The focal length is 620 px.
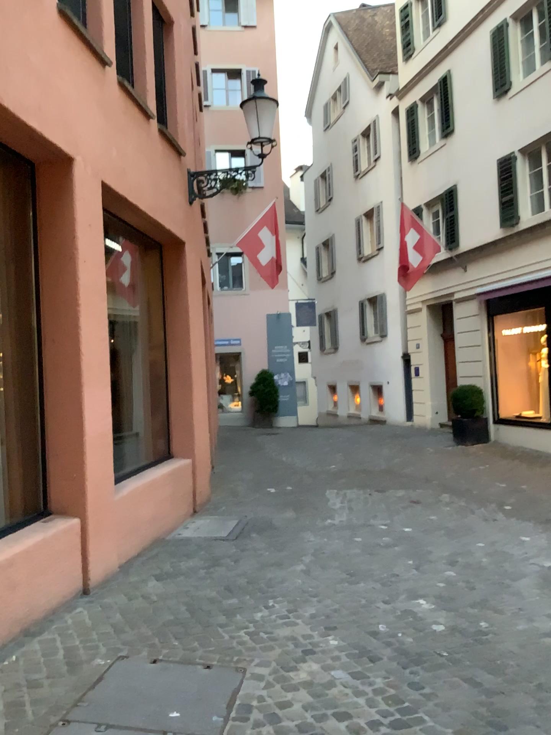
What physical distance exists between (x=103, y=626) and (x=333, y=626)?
1.40 m

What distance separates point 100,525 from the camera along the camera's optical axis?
15.2 feet

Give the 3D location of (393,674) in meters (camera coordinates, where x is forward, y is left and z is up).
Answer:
(3.20, -0.62, -1.64)

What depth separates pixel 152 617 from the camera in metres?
3.90

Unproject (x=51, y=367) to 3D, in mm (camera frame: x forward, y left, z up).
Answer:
(4520, 1634, -59)

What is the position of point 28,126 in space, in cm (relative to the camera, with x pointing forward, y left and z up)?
(387, 154, 146)

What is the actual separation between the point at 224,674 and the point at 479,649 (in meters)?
1.49

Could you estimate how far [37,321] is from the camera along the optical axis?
4645mm

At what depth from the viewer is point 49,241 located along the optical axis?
455 centimetres

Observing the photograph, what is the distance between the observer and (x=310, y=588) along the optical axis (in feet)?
14.6

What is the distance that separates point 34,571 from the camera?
370 centimetres

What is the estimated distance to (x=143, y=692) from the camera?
2955 mm

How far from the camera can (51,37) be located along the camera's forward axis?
4270 mm

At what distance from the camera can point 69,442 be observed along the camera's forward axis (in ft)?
14.7
